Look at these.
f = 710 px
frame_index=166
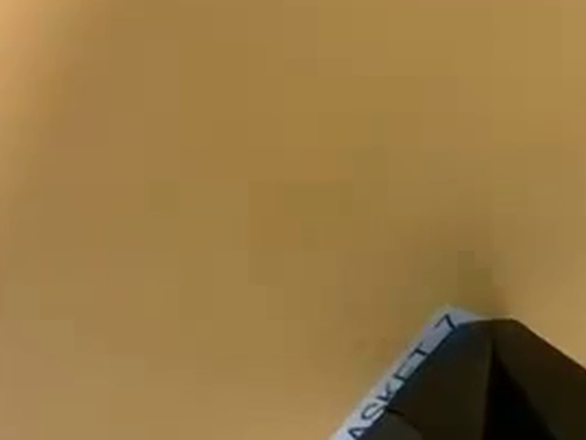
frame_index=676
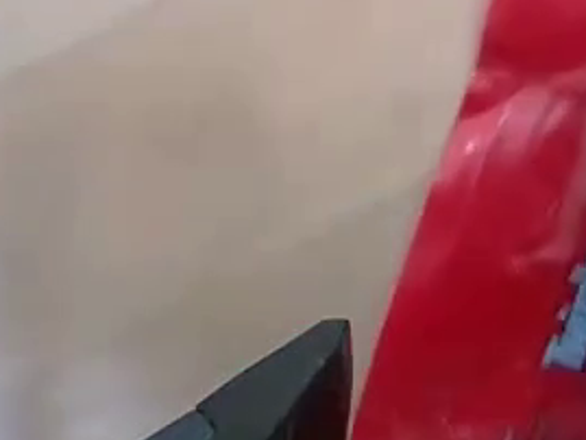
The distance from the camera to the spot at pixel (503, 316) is 5 in.
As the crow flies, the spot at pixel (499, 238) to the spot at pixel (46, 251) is 3 in.
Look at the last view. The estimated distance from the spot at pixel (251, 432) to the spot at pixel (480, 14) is 3 in.
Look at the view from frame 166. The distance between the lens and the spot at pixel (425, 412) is 3 in.
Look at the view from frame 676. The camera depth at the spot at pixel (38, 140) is 5 in.
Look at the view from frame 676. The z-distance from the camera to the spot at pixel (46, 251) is 5 in.
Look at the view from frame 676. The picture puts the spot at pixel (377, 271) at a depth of 5 in.
